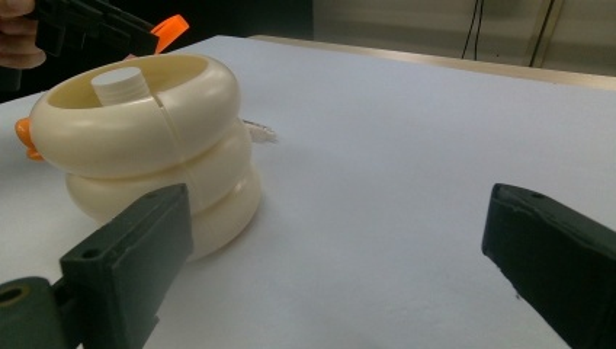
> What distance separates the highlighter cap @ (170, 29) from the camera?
0.271 metres
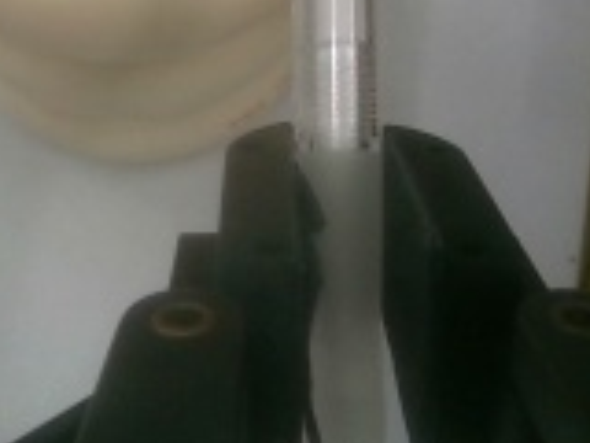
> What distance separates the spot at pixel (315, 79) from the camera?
0.091 metres
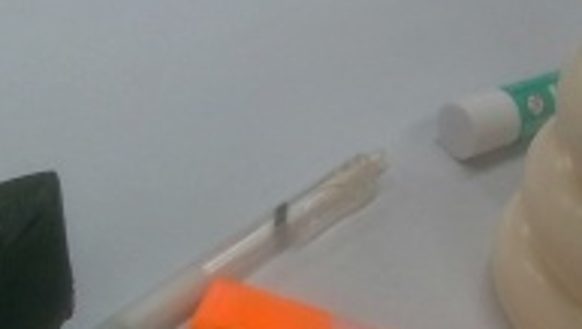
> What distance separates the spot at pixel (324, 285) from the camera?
0.230 metres
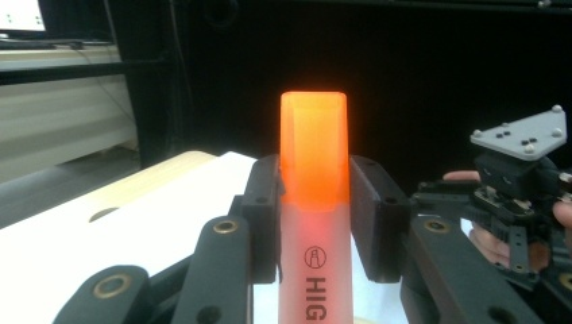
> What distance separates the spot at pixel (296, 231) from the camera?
0.087 metres
